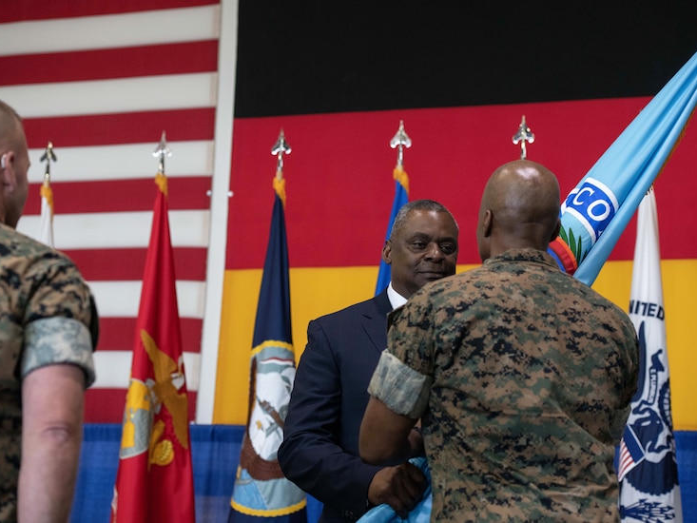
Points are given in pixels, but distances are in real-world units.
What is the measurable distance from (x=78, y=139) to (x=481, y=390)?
11.3 ft

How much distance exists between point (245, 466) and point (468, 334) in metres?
1.99

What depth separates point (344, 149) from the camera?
4024 millimetres

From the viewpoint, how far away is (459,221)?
12.5ft

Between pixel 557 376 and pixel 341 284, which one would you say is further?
pixel 341 284

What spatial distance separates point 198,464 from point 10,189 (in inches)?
96.7

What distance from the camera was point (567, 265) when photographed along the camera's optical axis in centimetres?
218

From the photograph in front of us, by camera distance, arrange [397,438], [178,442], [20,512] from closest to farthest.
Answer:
[20,512] → [397,438] → [178,442]

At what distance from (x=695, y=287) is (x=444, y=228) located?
1.85m

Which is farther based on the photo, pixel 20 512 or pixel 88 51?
pixel 88 51

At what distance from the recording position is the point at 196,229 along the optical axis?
13.5 feet

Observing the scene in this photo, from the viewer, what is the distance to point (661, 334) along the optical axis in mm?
3095

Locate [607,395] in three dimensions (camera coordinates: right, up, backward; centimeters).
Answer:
(40, -21, -140)

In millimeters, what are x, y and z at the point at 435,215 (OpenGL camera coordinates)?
(203, 108, -2126)

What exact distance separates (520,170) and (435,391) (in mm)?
399

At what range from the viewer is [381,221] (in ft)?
12.8

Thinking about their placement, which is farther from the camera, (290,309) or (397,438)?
(290,309)

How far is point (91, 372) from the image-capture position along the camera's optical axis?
48.5 inches

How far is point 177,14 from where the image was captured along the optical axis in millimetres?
4379

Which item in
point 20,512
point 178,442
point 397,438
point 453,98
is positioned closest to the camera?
point 20,512

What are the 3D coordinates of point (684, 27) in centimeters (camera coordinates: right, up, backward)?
(139, 97, -373)

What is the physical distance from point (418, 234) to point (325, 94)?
2136mm

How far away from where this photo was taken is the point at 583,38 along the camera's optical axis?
3838 millimetres
